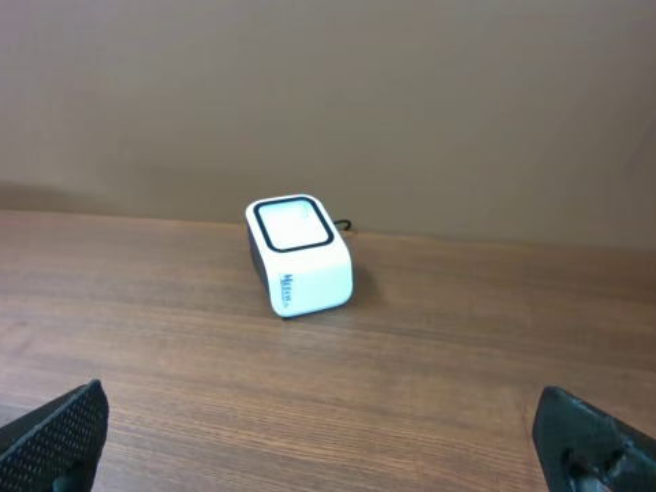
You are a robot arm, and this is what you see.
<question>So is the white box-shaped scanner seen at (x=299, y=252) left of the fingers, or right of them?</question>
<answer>That's left.</answer>
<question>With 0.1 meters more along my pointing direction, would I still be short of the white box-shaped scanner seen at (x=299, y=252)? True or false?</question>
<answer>true</answer>
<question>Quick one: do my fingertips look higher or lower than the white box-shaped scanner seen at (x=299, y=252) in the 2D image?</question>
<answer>In the 2D image, the fingertips appear lower than the white box-shaped scanner seen at (x=299, y=252).</answer>
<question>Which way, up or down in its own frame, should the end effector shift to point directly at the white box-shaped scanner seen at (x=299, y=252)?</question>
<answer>Shift down.</answer>
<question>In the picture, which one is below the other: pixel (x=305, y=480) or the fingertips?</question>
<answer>Pixel (x=305, y=480) appears below the fingertips in the picture.</answer>
